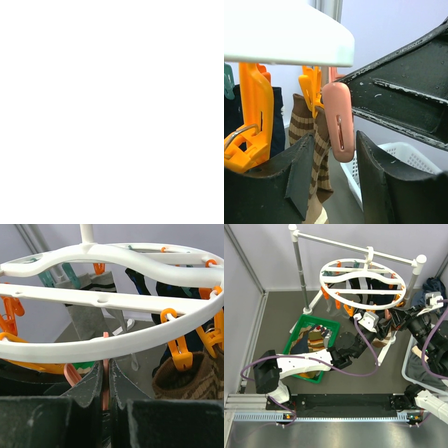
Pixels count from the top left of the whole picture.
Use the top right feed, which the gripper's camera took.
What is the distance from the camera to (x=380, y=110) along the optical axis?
118mm

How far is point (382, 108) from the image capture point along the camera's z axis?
0.117 m

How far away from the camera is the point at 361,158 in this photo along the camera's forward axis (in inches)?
4.47

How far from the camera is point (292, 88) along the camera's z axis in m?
0.768

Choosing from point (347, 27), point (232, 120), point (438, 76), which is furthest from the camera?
point (347, 27)

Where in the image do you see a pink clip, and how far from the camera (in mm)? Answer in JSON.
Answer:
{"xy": [338, 122], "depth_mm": 115}

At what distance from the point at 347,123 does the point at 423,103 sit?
0.156ft

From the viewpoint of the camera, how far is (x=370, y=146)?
108mm

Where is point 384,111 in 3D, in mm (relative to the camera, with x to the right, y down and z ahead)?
(31, 0, 117)

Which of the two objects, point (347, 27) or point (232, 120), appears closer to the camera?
point (232, 120)

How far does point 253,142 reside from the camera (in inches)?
4.31

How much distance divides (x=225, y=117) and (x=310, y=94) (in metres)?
0.126

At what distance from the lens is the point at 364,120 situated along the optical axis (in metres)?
0.719

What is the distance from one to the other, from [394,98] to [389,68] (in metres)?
0.019

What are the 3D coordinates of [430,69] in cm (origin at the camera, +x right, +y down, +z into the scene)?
(5.6, -2.5, 10.7)

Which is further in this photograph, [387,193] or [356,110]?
[356,110]

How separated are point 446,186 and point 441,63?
0.306 ft

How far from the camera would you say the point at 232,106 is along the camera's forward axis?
228mm

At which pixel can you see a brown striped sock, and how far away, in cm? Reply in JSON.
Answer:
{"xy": [304, 126], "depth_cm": 21.5}
